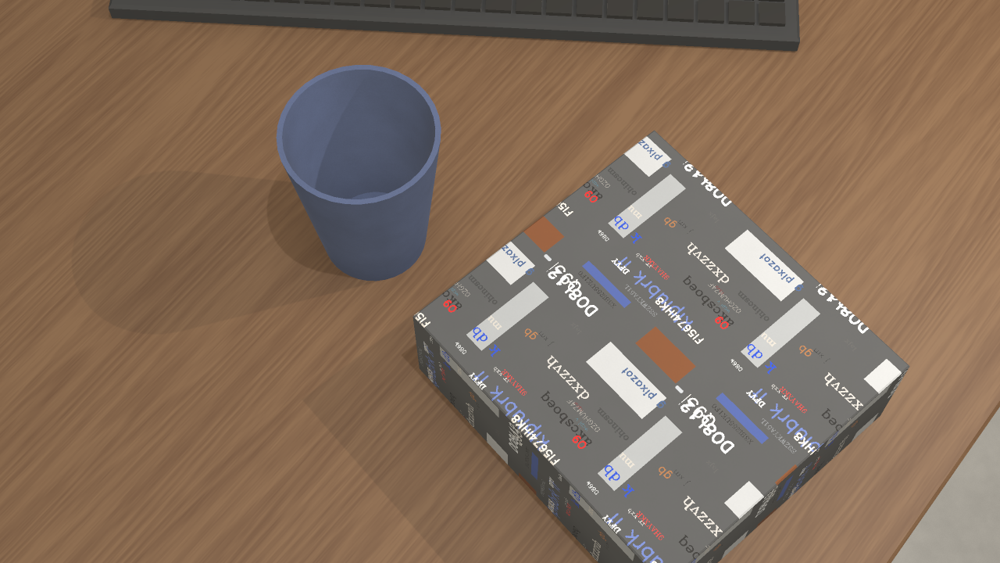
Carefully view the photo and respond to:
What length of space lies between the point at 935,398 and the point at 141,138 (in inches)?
19.41

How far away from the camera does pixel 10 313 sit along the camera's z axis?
869mm

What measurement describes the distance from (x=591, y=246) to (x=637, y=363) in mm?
72

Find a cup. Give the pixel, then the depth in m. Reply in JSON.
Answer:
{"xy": [362, 158], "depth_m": 0.873}

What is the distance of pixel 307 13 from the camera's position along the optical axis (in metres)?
0.95

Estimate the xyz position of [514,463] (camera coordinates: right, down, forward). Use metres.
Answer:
(0.008, 0.098, 0.813)

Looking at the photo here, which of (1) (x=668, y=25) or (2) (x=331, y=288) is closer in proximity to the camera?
(2) (x=331, y=288)

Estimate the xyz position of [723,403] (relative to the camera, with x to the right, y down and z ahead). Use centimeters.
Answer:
(11.4, 6.2, 76.8)

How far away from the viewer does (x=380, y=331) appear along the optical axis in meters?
0.86

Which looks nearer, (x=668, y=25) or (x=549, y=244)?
(x=549, y=244)

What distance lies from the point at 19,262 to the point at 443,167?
255 mm

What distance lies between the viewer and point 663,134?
0.92 meters

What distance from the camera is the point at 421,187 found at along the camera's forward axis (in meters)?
0.79

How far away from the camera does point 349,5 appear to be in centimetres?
95.0

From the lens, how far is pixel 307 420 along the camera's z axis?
0.84 meters

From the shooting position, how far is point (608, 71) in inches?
37.17

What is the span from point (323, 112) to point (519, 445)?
21.2 centimetres

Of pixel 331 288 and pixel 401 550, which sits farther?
pixel 331 288
